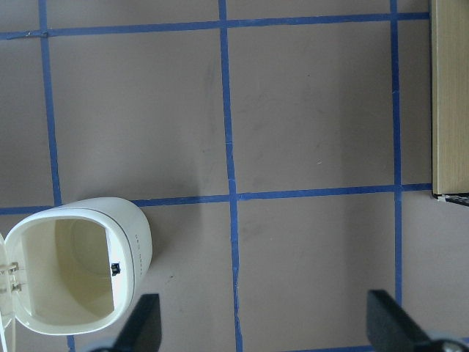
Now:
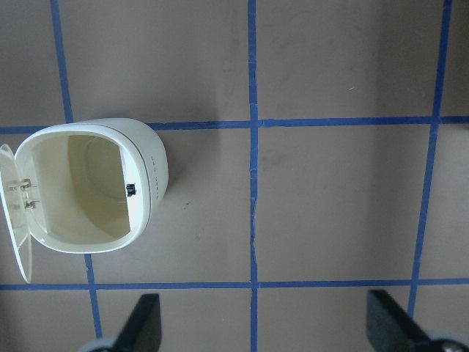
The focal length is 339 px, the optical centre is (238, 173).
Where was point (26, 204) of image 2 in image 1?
[13, 288]
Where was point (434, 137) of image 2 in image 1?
[399, 203]
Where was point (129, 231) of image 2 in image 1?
[113, 310]
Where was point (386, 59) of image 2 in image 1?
[348, 136]
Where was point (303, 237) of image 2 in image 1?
[286, 305]
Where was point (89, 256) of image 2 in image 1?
[72, 337]
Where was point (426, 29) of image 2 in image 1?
[380, 110]
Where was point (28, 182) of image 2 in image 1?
[16, 266]
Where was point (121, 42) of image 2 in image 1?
[109, 128]
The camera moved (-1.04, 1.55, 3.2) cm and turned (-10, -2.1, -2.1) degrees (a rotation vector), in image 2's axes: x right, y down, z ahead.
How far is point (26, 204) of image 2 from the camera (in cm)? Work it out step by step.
Match in image 1: (13, 288)
Lens distortion: small
With the camera's turn undone = (13, 288) rotated by (10, 2.1, 2.1) degrees = (36, 216)
Shift in y = 216 - 204 = 12 px
Pixels from centre = 216 - 173 = 43 px
Depth = (focal length * move down - pixels from centre * move ahead) / shift = (339 * 1.55 - 43 * 3.2) / 12 = (525.45 - 137.6) / 12 = 387.85 / 12 = 32.3 cm
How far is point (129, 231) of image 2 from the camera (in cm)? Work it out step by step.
Match in image 1: (113, 310)
Lens distortion: small
With the camera's turn undone = (113, 310) rotated by (10, 2.1, 2.1) degrees = (129, 240)
Shift in y = 240 - 231 = 9 px, too small to triangulate
Estimated depth ~ 34.4 cm
